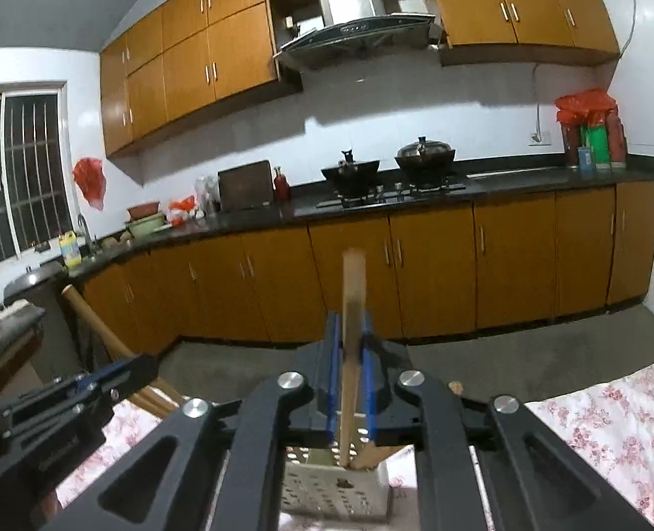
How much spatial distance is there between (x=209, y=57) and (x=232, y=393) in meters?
1.883

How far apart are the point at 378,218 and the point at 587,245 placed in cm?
105.8

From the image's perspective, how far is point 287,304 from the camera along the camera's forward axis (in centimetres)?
161.0

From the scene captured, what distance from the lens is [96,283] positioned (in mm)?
1360

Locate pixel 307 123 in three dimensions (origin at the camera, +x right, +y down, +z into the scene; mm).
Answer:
(-133, -892, 1783)

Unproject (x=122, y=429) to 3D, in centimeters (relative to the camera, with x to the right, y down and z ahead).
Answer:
(-38.4, 31.0, 41.7)

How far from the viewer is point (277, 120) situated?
182.6cm

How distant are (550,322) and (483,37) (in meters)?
1.518

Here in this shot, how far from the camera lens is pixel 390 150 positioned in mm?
1713

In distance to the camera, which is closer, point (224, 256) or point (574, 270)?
point (574, 270)

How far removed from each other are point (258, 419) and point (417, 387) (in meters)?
0.042

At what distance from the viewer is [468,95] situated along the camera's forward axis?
1.468 m

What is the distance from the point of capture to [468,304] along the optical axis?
4.477 ft

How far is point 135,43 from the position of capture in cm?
146.9

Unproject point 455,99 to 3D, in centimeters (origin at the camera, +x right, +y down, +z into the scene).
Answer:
(75.0, -97.3, 149.9)

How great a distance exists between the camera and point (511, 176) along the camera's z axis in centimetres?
135.0

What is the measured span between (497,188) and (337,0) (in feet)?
4.289

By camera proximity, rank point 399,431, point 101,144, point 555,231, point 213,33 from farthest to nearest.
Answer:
point 101,144 → point 213,33 → point 555,231 → point 399,431

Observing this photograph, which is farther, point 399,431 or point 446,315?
point 446,315

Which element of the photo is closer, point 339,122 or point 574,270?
point 574,270

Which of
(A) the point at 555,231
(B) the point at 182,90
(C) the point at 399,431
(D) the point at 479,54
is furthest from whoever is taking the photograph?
(B) the point at 182,90

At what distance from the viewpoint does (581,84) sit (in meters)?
1.183

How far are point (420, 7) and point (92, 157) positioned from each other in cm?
256.6
